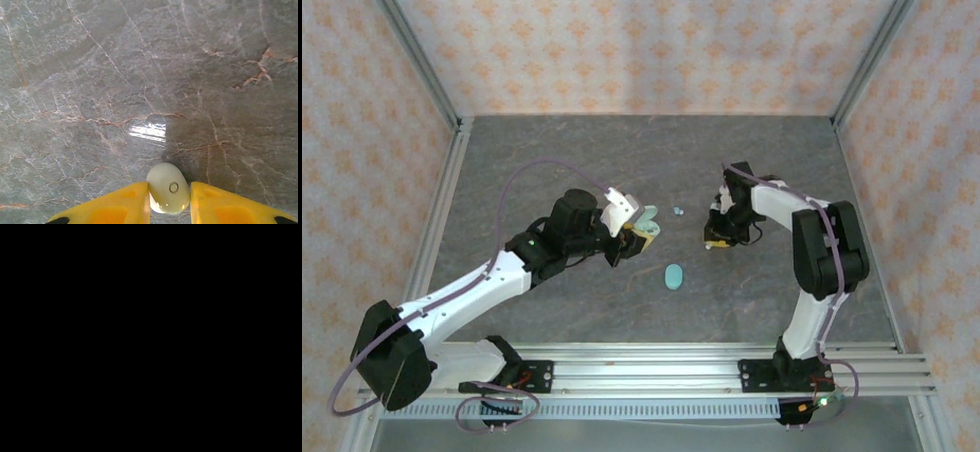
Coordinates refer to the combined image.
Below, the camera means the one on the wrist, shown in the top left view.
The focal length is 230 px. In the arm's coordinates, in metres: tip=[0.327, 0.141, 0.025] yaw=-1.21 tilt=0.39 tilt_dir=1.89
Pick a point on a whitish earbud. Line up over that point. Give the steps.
Whitish earbud: pixel (168, 195)
Spot straight below the gripper: (171, 192)
Error right in the image ≈ 0.000 m
Error up in the image ≈ 0.002 m
Image right, in the arm's axes = (cos(yaw), sin(yaw)) = (cos(-1.21), sin(-1.21)) = (0.353, -0.936)
Image up, in the arm's axes = (-sin(yaw), cos(yaw)) = (0.936, 0.353)
Move = error right * image right + error up * image up = 0.000 * (0.353, -0.936) + 0.002 * (0.936, 0.353) = (0.002, 0.001) m
Target = tip + move = (0.327, 0.141) + (0.002, 0.001) = (0.329, 0.142) m
Length of the move = sqrt(0.002^2 + 0.001^2) = 0.002 m
Lined up already (within 0.02 m)? 0.002 < 0.02, so yes
